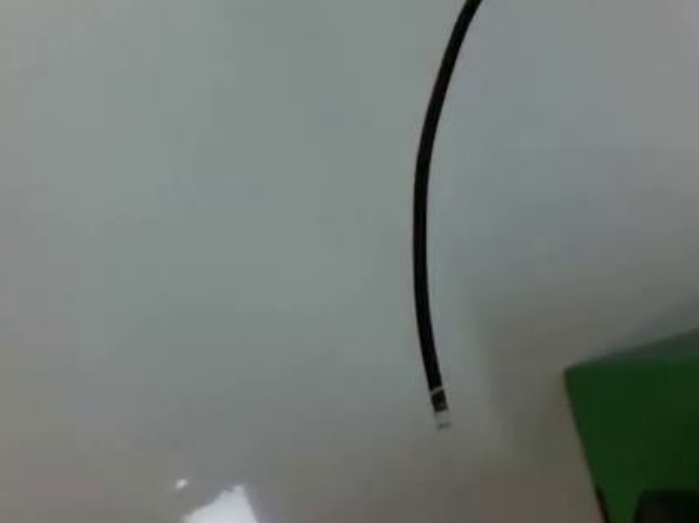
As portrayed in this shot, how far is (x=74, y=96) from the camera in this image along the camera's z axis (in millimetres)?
138

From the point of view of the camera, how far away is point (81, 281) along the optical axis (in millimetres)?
134

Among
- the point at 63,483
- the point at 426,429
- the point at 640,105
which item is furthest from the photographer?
the point at 640,105

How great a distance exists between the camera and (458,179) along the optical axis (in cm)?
15.8

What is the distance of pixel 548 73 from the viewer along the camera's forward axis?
0.551 feet

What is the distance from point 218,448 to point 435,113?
6.1 cm

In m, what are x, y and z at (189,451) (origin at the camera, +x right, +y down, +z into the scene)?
(-0.021, 0.025, 0.135)

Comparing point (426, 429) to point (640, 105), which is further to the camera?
point (640, 105)

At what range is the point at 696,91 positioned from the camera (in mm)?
179

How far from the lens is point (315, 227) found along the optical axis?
148 millimetres

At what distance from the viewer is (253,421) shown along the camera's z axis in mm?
139

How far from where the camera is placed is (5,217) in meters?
0.132

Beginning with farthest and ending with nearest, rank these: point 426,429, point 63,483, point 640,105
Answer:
1. point 640,105
2. point 426,429
3. point 63,483

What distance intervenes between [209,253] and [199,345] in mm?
13

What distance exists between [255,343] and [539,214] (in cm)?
5.1

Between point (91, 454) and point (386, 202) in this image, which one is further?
point (386, 202)

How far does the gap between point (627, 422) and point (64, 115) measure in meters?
0.086

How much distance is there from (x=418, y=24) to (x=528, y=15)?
0.020 m

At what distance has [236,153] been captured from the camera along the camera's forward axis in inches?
5.72

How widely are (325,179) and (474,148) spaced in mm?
25

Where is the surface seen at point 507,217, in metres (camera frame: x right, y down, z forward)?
(0.024, -0.007, 0.160)

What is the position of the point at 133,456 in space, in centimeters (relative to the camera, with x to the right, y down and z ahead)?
(-2.8, 2.5, 13.2)
